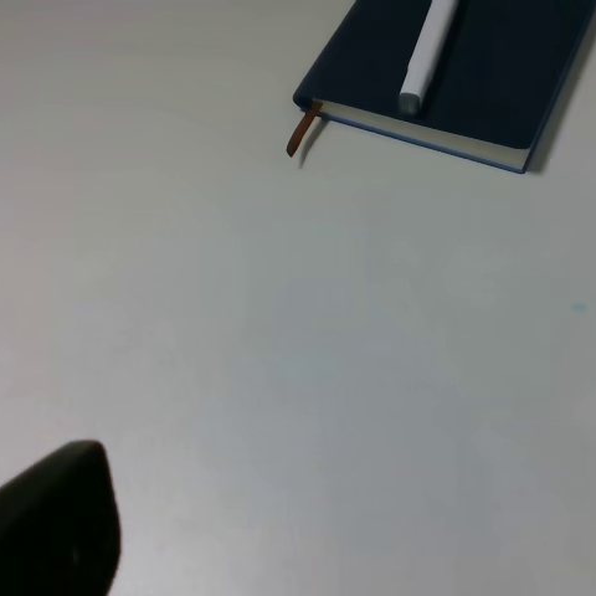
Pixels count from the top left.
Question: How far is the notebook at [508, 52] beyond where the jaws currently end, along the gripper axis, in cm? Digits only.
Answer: 40.6

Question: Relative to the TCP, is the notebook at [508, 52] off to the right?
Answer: Yep.

